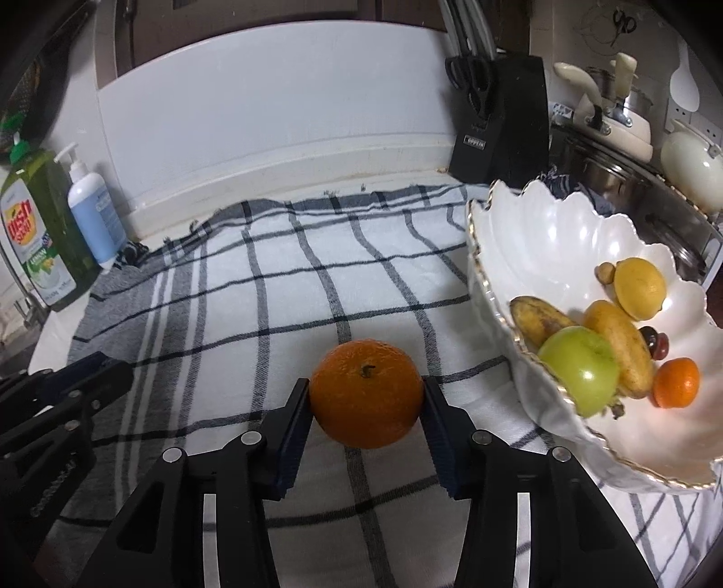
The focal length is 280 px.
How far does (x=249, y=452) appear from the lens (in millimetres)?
66

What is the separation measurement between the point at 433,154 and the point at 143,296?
0.45 metres

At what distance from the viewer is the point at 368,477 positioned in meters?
0.12

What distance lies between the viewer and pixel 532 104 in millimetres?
255

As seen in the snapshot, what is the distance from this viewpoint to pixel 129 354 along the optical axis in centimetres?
17.0

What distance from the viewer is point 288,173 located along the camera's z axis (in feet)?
1.12

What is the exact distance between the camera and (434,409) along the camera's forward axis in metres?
0.09

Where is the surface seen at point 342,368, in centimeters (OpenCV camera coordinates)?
(-0.9, 2.1, 10.1)

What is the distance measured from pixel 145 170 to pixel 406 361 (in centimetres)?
41.6

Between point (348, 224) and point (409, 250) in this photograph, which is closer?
point (409, 250)

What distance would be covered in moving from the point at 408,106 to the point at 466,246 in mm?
262

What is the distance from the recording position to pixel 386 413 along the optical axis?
0.305 ft

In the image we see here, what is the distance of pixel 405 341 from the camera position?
18.0 centimetres

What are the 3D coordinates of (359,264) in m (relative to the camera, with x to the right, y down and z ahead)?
(-0.005, -0.040, 0.236)

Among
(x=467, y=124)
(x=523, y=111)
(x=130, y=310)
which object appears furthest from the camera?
(x=467, y=124)

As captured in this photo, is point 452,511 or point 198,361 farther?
point 198,361

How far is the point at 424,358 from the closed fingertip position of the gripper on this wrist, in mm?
55

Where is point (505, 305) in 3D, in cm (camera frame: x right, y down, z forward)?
(9.4, -0.4, 17.1)

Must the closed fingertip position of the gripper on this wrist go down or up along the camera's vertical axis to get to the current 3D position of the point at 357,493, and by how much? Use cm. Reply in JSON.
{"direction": "down", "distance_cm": 5.3}

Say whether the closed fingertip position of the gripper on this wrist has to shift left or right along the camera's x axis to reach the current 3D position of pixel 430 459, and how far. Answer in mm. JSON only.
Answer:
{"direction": "right", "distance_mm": 32}

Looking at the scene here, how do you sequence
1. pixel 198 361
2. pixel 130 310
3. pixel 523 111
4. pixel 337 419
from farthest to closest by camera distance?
pixel 523 111 → pixel 130 310 → pixel 198 361 → pixel 337 419

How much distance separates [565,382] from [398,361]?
0.08 meters

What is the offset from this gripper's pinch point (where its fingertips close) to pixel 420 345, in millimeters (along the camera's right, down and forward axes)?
(34, -14, 48)

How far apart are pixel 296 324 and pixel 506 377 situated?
146mm

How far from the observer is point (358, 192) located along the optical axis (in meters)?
0.34

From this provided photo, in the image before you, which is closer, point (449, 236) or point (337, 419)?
point (337, 419)

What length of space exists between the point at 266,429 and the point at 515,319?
0.524 feet
